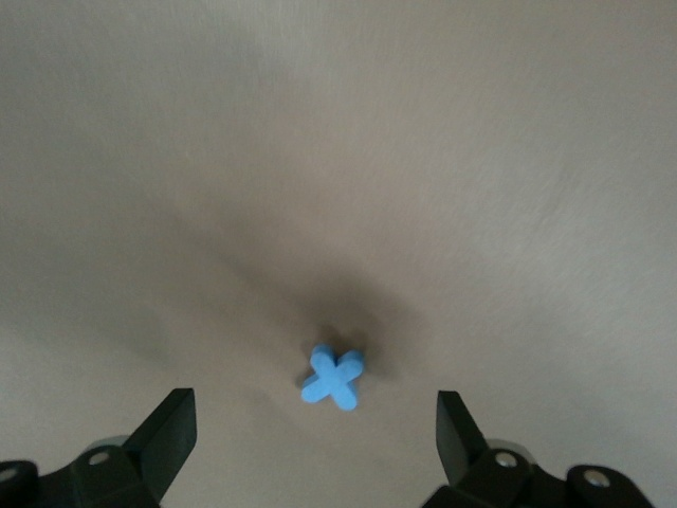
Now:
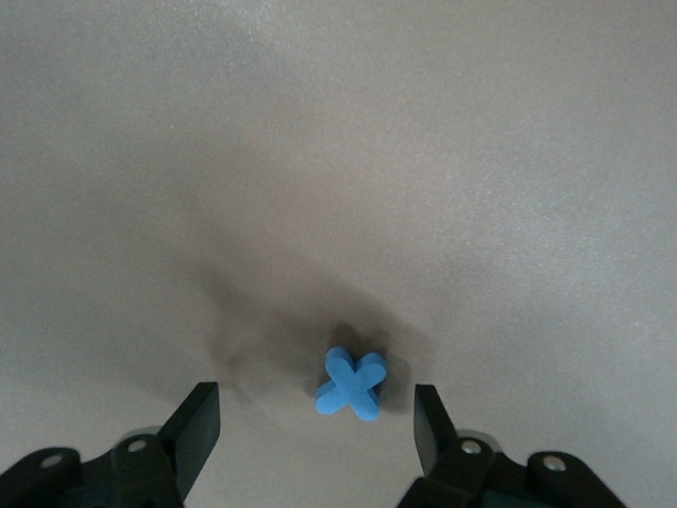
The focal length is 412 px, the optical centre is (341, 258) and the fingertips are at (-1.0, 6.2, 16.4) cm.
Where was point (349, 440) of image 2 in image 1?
[330, 428]
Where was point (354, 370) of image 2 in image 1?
[336, 365]
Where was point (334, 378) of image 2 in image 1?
[318, 371]
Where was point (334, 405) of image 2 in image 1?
[317, 395]
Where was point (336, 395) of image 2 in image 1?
[320, 386]
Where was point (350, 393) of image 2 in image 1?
[332, 384]
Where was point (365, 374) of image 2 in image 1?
[344, 369]
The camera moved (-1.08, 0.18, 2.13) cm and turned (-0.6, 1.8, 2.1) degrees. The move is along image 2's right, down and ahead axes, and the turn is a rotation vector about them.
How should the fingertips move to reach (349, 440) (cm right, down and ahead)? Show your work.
Match in image 1: (330, 428)
Lens distortion: small
Corrected for the turn = (330, 428) rotated by (0.6, -1.8, -2.1) degrees = (323, 424)
Disparity in x = 323 - 349 = -26 px
Pixels from centre = 323 - 341 = -18 px
Depth = (focal length · move right - pixels from centre · move ahead) / disparity = (412 · (-1.08) - (-18) · 2.13) / (-26) = (-444.96 - (-38.34)) / (-26) = -406.62 / (-26) = 15.6 cm
Right of the camera = (x - centre x) · depth / focal length = (349 - 341) · 15.6 / 412 = 0.3 cm
Down from the camera = (y - centre y) · depth / focal length = (440 - 258) · 15.6 / 412 = 6.9 cm
Offset = (right, down, depth) - fingertips = (0.3, 6.9, 15.6) - (-1.0, 6.2, 16.4) = (1.3, 0.7, -0.8) cm
Would the fingertips close on that exact spot? yes
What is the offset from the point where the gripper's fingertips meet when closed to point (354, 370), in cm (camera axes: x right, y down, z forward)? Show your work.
Match in image 1: (336, 365)
Lens distortion: small
Corrected for the turn = (336, 365) rotated by (0.6, -1.8, -2.1) degrees = (327, 361)
Disparity in x = 327 - 354 = -27 px
Pixels from centre = 327 - 341 = -14 px
Depth = (focal length · move right - pixels from centre · move ahead) / disparity = (412 · (-1.08) - (-14) · 2.13) / (-27) = (-444.96 - (-29.82)) / (-27) = -415.14 / (-27) = 15.4 cm
Right of the camera = (x - centre x) · depth / focal length = (354 - 341) · 15.4 / 412 = 0.5 cm
Down from the camera = (y - centre y) · depth / focal length = (370 - 258) · 15.4 / 412 = 4.2 cm
Offset = (right, down, depth) - fingertips = (0.5, 4.2, 15.4) - (-1.0, 6.2, 16.4) = (1.5, -2.0, -1.0) cm
Would the fingertips close on that exact spot? no
